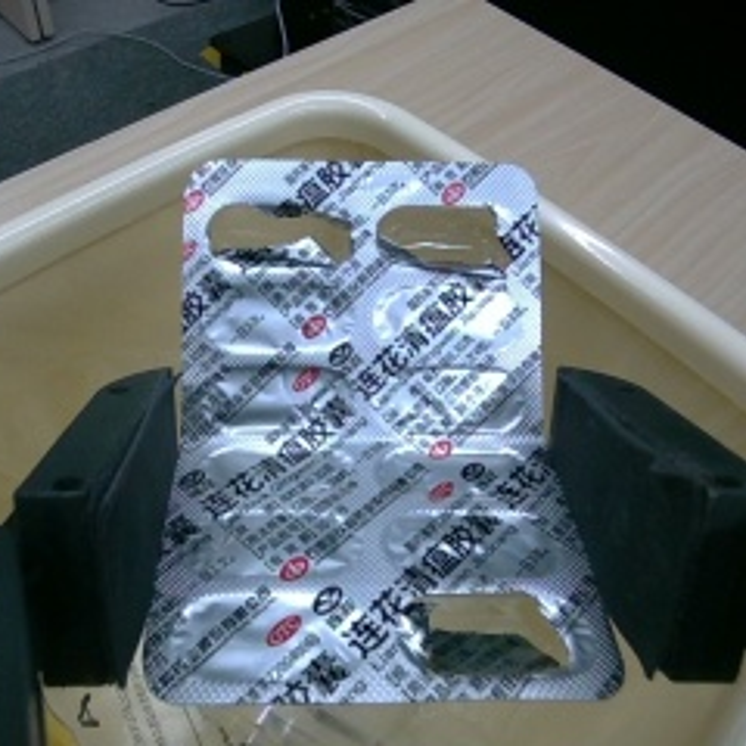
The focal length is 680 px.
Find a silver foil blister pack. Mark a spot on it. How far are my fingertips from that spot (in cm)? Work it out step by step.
Where the fingertips would meet: pixel (371, 418), depth: about 11.4 cm
Silver foil blister pack: pixel (371, 561), depth: about 9.0 cm
Forward = object depth - fingertip depth = 9.0 - 11.4 = -2.4 cm
Right of the fingertips: about -0.2 cm
Down from the fingertips: about 1.8 cm
Distance = sqrt(forward^2 + right^2 + down^2) = sqrt((-2.4)^2 + (-0.2)^2 + 1.8^2) = 3.0 cm
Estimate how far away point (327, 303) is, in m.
0.104
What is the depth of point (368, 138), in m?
0.173
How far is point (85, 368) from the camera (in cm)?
17.5
